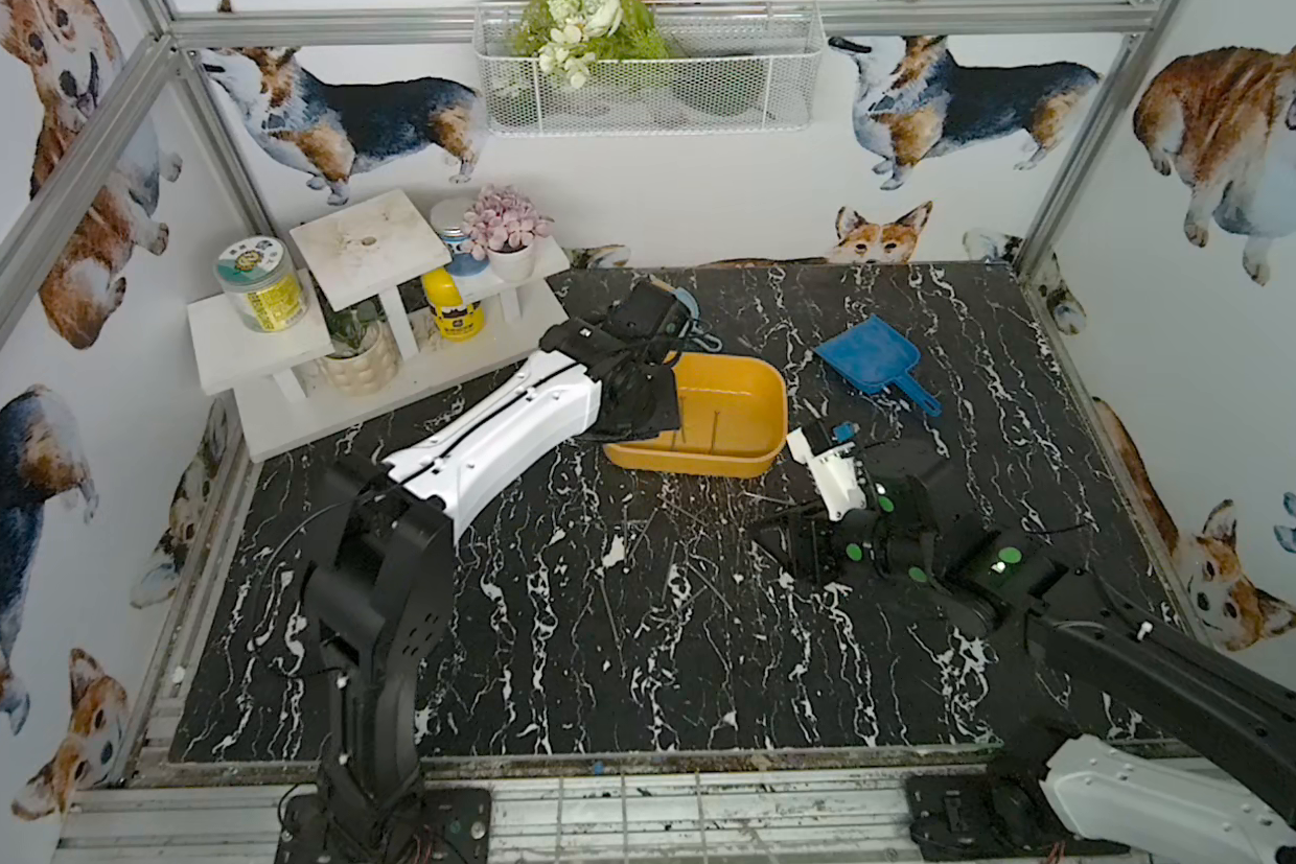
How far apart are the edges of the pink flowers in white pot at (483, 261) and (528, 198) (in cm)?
9.4
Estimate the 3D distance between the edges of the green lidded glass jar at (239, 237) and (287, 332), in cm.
12.3
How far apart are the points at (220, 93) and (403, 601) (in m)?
0.827
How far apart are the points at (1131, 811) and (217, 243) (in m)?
1.046
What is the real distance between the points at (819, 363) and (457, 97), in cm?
62.2
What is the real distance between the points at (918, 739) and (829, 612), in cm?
14.9
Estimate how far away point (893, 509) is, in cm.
63.3
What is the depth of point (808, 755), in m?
0.811
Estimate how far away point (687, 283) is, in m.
1.230
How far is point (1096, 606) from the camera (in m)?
0.542
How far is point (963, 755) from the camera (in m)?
0.818
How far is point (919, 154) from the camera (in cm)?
113.2
